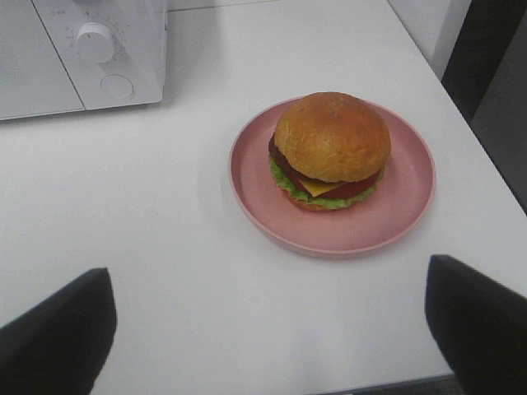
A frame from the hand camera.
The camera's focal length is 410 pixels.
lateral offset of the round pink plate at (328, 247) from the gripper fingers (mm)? 67 to the right
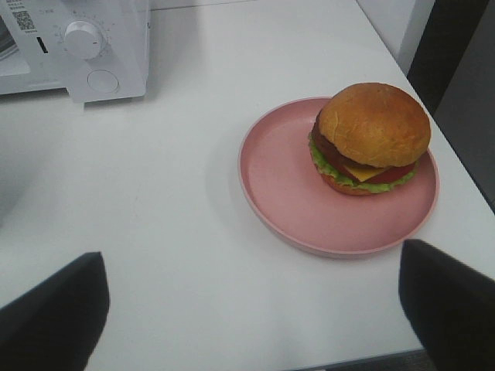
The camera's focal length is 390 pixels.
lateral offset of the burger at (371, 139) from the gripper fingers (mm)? 118 to the right
